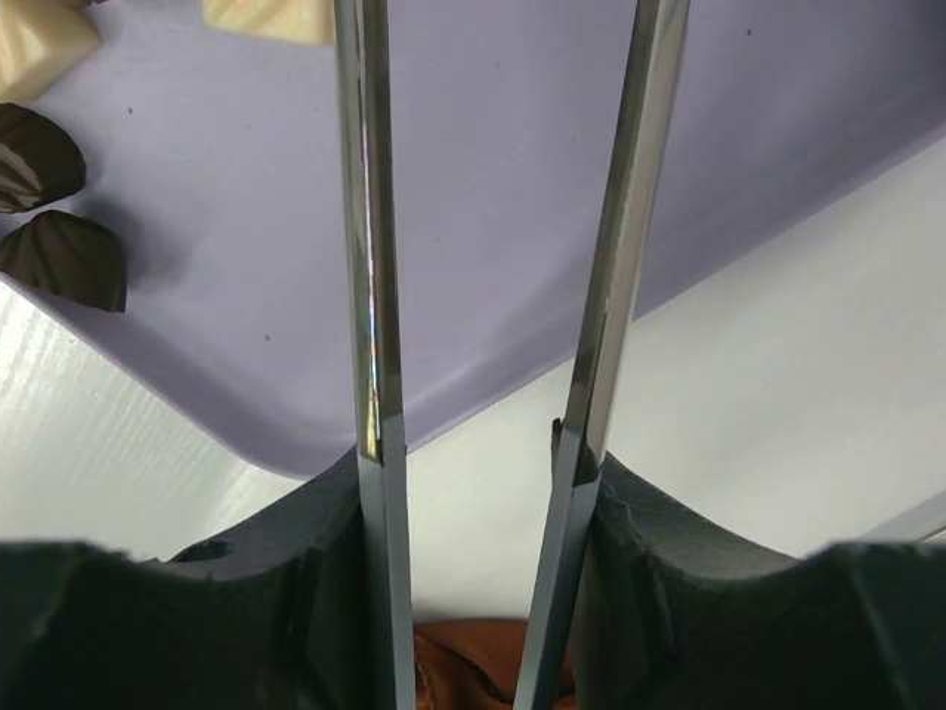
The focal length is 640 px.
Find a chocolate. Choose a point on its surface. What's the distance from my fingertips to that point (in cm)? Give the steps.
Where the fingertips would meet: at (477, 429), depth ~ 15.0 cm
Chocolate: at (62, 255), depth ~ 14.8 cm
Forward = object depth - fingertip depth = 14.8 - 15.0 = -0.2 cm
Right of the fingertips ~ -9.7 cm
Down from the fingertips ~ -4.1 cm
Straight-line distance = sqrt(forward**2 + right**2 + down**2) = sqrt((-0.2)**2 + (-9.7)**2 + (-4.1)**2) = 10.5 cm
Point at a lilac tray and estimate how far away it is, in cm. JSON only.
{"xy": [829, 82], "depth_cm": 13.3}
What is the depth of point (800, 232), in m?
0.155
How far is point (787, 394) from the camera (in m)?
0.185
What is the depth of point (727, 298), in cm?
16.7
